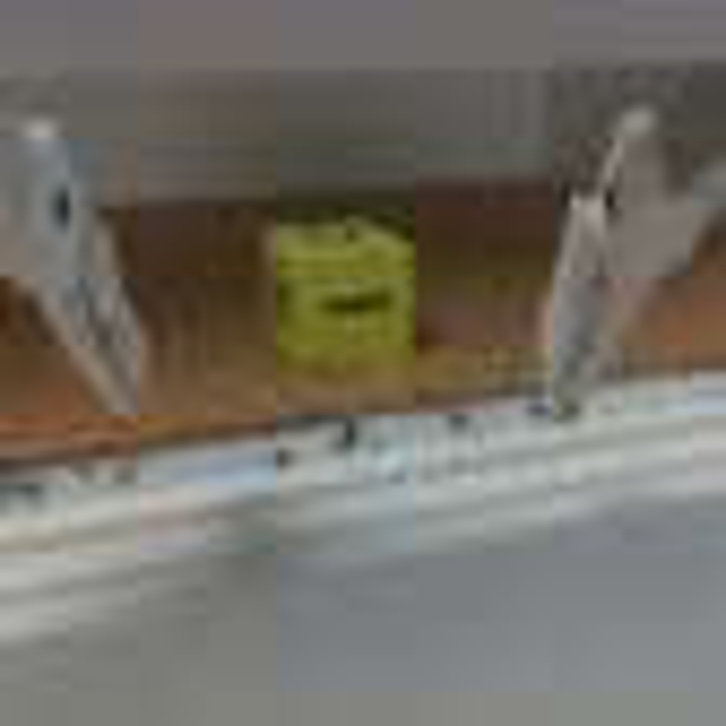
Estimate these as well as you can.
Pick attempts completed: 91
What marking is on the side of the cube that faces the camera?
It has a short black horizontal line on it.
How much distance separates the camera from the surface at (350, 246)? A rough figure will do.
The camera is 10 inches from the surface at (350, 246).
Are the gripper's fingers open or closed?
The gripper's fingers are open, with a gap between them.
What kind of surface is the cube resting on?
The cube is resting on a brown, cork-like surface.
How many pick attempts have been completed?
91 pick attempts
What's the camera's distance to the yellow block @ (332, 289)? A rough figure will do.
The yellow block @ (332, 289) sits about 10 inches away.
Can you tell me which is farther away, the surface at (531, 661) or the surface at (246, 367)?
The surface at (246, 367) sits farther back.
